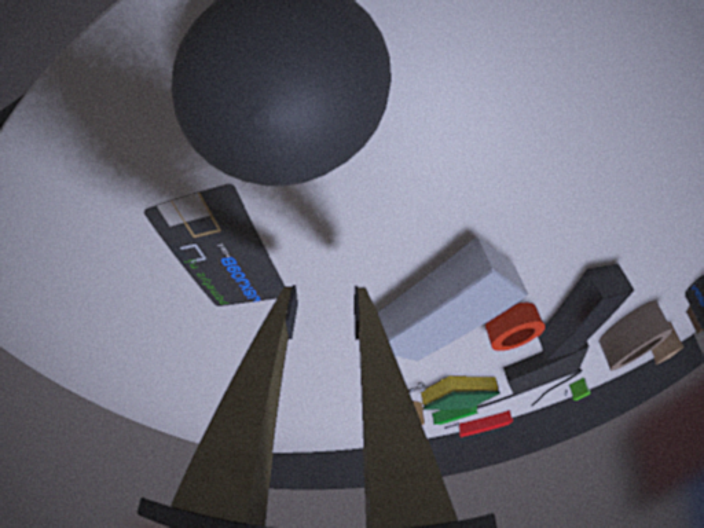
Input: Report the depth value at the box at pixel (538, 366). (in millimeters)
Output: ~306 millimeters
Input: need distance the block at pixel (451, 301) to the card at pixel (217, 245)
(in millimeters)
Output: ~127 millimeters
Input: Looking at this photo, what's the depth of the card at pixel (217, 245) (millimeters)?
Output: ~148 millimeters
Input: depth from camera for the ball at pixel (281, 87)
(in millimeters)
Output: ~46 millimeters
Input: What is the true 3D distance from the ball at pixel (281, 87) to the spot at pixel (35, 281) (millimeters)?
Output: ~277 millimeters
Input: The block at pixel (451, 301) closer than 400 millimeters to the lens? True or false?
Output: true
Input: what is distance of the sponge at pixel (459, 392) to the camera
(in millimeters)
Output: ~314 millimeters
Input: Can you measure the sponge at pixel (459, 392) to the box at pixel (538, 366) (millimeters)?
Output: ~103 millimeters
